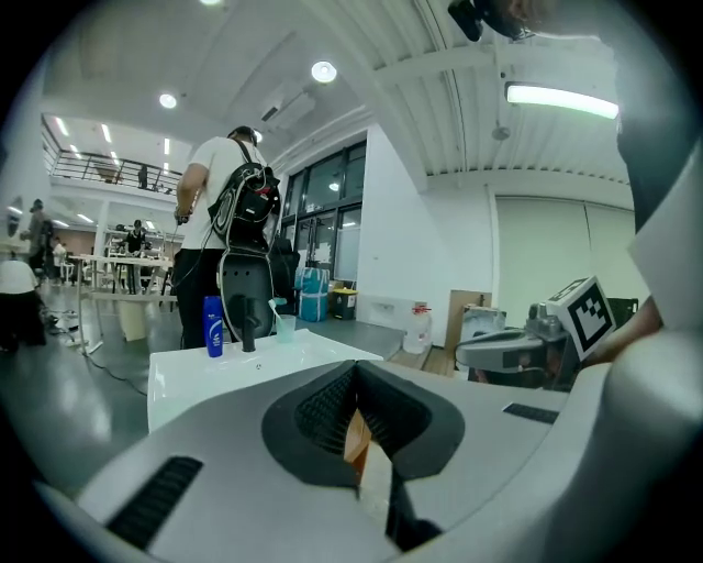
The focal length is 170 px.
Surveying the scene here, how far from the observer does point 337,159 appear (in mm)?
4302

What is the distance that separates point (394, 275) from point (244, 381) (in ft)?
9.048

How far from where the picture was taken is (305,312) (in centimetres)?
272.1

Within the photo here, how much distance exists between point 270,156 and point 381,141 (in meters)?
4.001

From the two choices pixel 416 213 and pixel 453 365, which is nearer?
pixel 453 365

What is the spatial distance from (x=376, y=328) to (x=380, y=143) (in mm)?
4000

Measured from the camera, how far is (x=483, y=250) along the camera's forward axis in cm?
210.9

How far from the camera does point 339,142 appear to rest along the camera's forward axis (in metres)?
3.804

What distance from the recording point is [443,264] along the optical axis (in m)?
2.449

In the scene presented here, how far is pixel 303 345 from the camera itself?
59.7 centimetres

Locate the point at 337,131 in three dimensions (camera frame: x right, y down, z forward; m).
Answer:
(-0.400, -4.072, 3.623)

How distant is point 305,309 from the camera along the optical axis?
2723mm

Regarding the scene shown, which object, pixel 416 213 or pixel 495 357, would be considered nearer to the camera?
pixel 495 357

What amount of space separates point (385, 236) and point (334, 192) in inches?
90.80

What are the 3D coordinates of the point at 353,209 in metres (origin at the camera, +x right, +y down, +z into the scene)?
(0.018, -1.778, 3.965)

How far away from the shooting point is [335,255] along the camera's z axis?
13.589 feet

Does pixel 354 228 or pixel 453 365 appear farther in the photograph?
pixel 354 228
